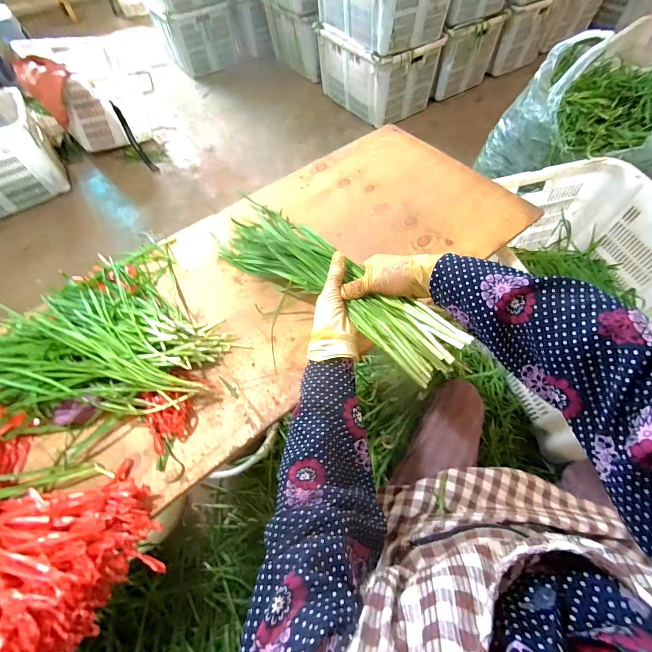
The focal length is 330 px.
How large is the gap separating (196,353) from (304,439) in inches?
9.64

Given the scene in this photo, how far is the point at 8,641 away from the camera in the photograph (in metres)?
0.299

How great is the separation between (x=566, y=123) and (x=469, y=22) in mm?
1168

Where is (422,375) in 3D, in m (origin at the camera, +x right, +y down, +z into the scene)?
(0.117, 0.060, 0.395)

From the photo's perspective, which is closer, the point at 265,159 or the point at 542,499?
the point at 542,499

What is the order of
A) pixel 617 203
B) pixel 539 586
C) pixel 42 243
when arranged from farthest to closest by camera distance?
pixel 42 243
pixel 617 203
pixel 539 586

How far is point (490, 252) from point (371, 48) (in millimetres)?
1555

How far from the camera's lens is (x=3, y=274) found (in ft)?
4.975

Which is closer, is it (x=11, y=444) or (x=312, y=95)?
(x=11, y=444)

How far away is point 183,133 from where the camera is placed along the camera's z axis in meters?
2.075

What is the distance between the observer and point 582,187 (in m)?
0.920

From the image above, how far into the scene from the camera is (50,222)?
5.778ft

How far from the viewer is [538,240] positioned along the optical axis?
103.8 centimetres

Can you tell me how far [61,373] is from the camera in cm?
46.8

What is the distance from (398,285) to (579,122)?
1.161m

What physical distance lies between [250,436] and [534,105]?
1400 mm

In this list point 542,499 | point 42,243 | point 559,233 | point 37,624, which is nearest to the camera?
point 37,624

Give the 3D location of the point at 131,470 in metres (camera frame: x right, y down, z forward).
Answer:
(-0.270, 0.201, 0.451)

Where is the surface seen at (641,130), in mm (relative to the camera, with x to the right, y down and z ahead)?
(1010, -626, 1041)

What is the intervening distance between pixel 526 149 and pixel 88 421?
1.516 meters

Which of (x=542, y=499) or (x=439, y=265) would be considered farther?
(x=542, y=499)

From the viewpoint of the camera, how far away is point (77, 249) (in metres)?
1.610

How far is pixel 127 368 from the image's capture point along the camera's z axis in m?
0.446
